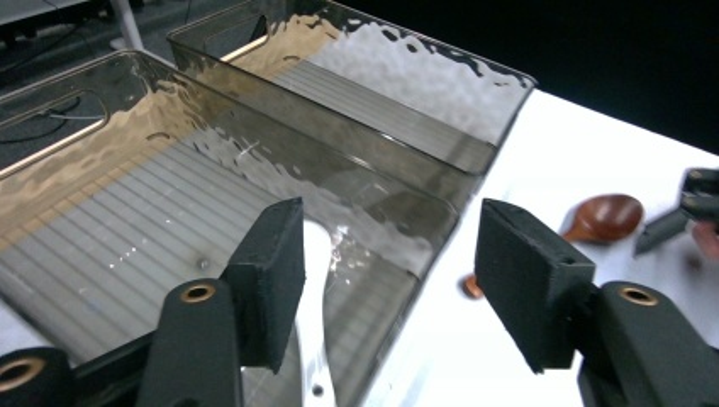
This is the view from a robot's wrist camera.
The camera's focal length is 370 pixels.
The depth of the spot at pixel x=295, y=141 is 9.1in.
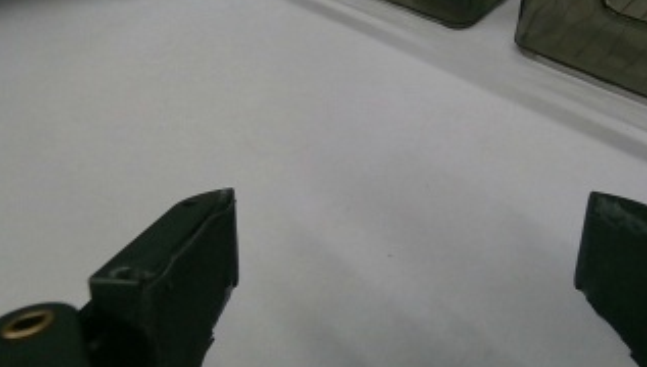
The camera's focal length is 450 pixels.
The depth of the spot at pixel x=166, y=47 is 10.1in.
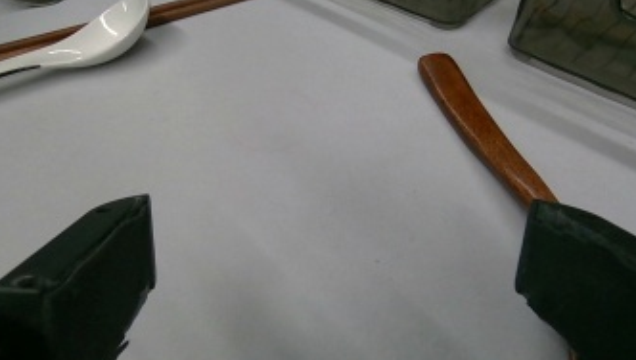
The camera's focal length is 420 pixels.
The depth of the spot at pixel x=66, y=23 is 10.3in.
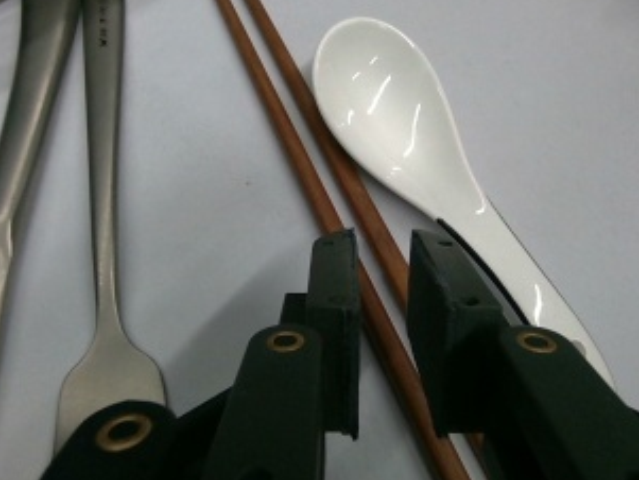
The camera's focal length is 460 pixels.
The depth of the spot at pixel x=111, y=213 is 5.1in.
